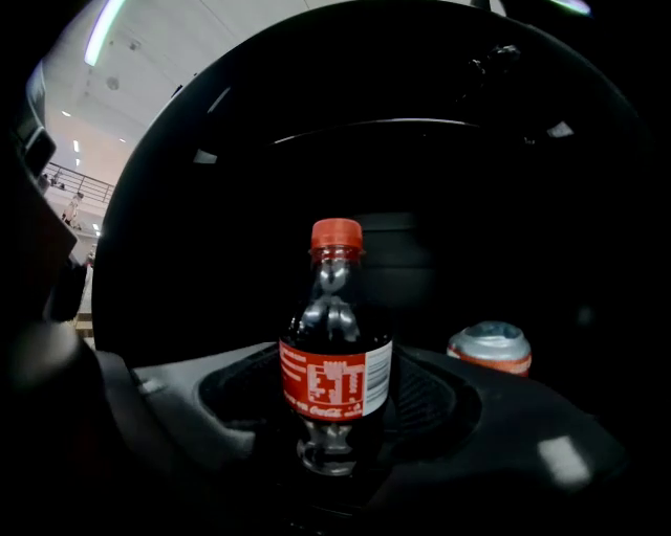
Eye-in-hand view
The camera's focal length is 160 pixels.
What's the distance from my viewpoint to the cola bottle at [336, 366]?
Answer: about 0.055m
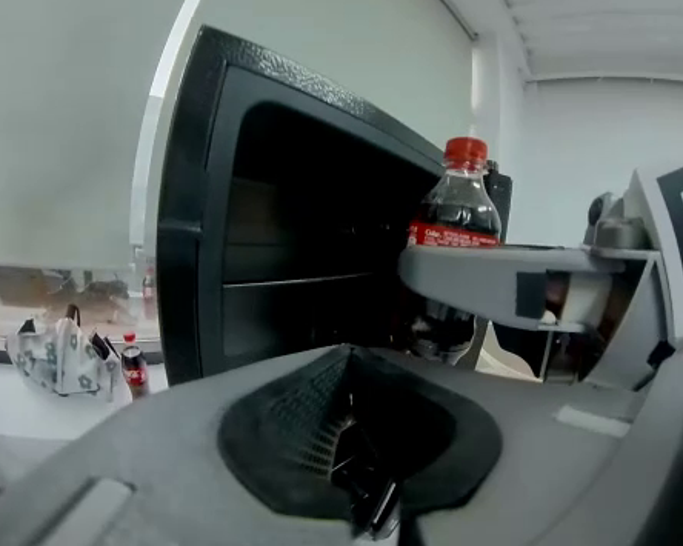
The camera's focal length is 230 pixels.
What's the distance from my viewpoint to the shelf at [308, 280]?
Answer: about 0.283m
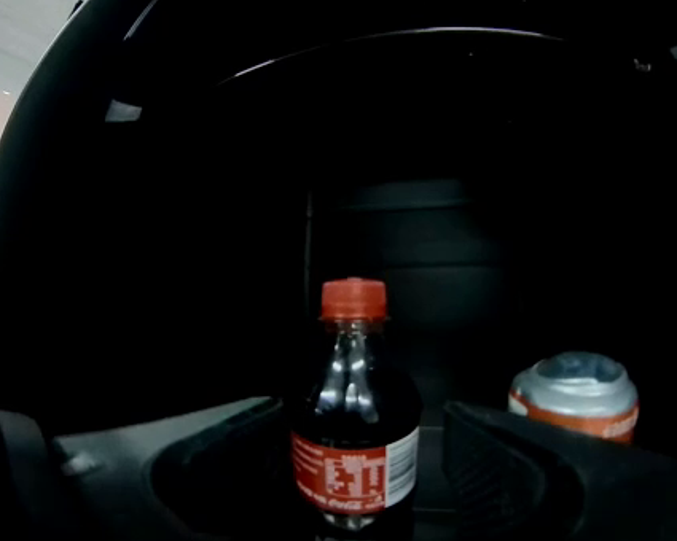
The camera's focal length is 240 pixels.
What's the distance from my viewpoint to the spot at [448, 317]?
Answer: about 0.279m
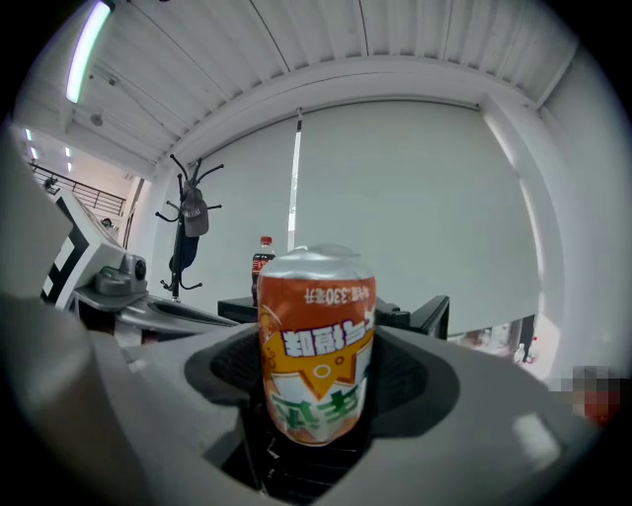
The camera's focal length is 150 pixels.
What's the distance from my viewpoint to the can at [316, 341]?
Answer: about 0.052m
